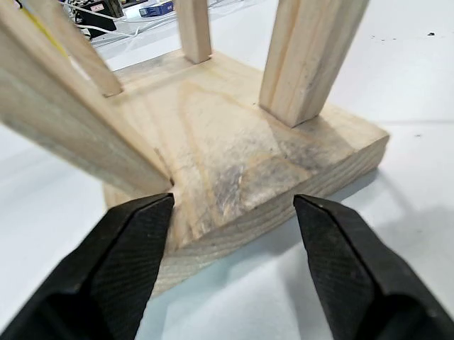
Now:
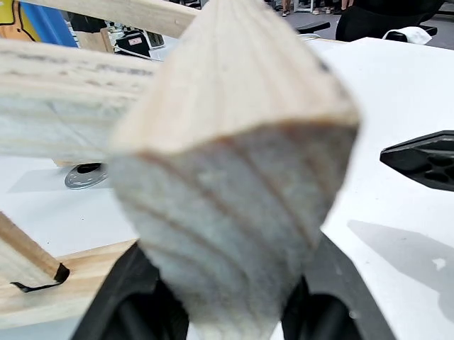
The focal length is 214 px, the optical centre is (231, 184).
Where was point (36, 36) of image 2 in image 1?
out of view
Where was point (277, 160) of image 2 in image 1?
out of view
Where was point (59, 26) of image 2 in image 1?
out of view
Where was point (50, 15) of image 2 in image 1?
out of view
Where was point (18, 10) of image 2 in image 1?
out of view
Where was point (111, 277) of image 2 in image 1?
on the gripper
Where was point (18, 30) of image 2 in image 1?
out of view
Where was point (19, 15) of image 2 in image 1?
out of view
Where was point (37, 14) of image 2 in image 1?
out of view
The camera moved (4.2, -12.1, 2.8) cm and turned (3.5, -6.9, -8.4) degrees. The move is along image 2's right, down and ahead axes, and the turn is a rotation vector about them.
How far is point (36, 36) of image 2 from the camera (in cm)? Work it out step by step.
Match in image 1: out of view, so can't triangulate
Depth ~ 32.9 cm
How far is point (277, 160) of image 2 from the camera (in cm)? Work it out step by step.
Match in image 1: out of view, so can't triangulate
Depth ~ 4.2 cm
